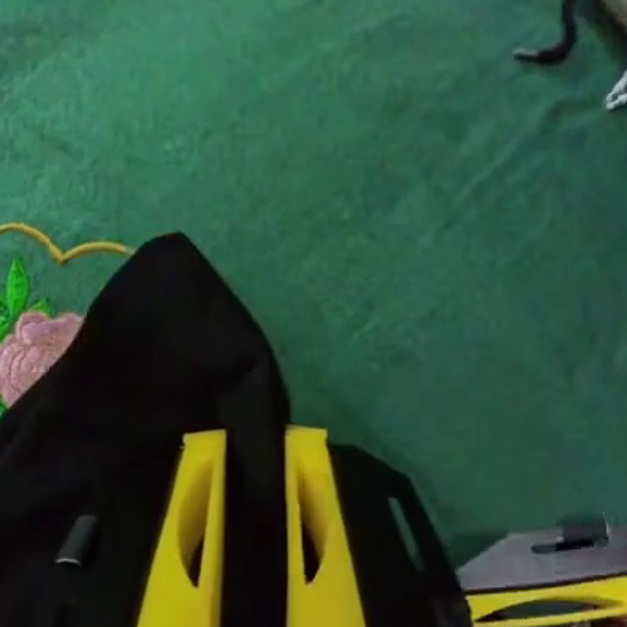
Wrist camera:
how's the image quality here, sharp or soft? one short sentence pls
It's a bit soft and blurry, with fairly dim lighting.
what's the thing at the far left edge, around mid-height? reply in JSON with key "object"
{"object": "pink embroidered flower with green leaves"}
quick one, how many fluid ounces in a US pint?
16 fluid ounces
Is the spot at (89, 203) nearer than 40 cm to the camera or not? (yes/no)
Yes
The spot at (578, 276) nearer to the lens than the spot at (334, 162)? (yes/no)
No
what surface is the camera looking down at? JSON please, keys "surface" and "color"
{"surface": "fabric", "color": "green"}
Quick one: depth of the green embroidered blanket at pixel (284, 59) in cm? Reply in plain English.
Roughly 24.6 cm.
